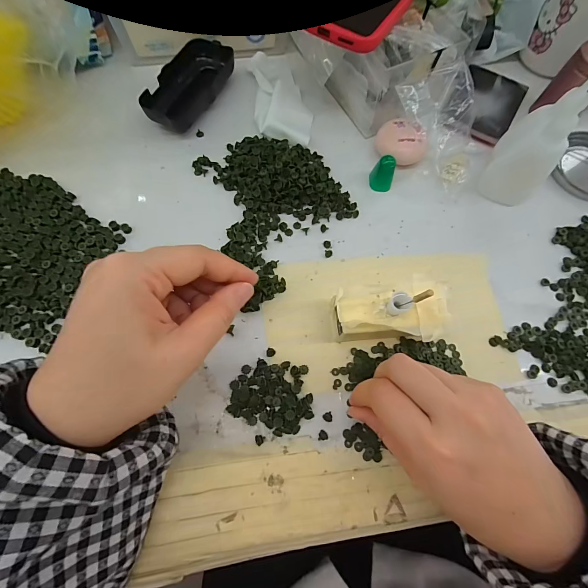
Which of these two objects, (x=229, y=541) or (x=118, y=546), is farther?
(x=229, y=541)

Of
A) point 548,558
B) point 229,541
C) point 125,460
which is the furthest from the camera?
point 229,541

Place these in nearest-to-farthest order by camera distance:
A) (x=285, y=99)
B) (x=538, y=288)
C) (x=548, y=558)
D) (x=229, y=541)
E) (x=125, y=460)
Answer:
(x=125, y=460), (x=548, y=558), (x=229, y=541), (x=538, y=288), (x=285, y=99)

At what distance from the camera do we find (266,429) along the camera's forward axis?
0.224m

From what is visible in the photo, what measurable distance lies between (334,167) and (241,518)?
297 millimetres

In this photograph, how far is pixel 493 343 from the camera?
0.250m

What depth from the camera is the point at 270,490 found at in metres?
0.211

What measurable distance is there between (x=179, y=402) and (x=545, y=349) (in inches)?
11.28

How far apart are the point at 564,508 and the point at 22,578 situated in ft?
0.834

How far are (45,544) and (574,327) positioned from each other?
1.199ft

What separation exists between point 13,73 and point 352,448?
0.409 meters

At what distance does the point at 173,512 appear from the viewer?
0.199m

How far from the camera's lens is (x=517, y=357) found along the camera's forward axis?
24.8 centimetres

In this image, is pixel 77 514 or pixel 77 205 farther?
pixel 77 205

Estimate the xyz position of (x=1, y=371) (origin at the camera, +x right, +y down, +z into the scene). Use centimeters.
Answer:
(-13.6, 3.6, 14.5)

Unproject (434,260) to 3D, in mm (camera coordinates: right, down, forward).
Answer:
(122, -29, 271)

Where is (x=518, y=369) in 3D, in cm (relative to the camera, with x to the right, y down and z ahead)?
(17.7, 5.9, 24.4)

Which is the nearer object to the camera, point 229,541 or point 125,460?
point 125,460

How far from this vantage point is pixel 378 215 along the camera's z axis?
28.8cm

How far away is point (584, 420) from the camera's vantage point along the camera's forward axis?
232 millimetres

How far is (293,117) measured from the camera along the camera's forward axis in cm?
31.4

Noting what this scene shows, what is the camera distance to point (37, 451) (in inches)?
4.52

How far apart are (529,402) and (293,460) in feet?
0.600
